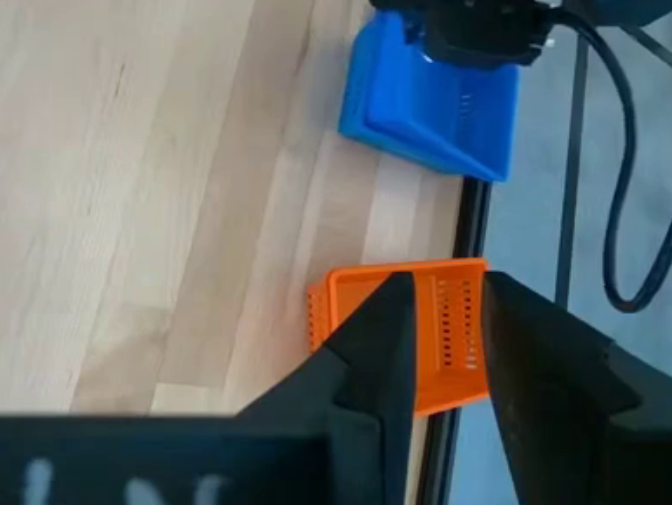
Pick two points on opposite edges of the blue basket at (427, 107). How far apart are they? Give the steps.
Actual size ≈ 15.5 cm
Edge pixels: (351, 68), (513, 128)
Size in pixels = √((513 - 351)² + (128 - 68)²) = 173 px
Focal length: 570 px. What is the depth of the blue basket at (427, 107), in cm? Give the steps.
Depth = focal length · actual size / size in pixels = 570 · 15.5 / 173 = 51.1 cm
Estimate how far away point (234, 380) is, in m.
0.411
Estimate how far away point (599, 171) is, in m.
2.110
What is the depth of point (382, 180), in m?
0.501
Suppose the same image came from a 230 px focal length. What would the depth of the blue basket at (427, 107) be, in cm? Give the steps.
Depth = focal length · actual size / size in pixels = 230 · 15.5 / 173 = 20.6 cm
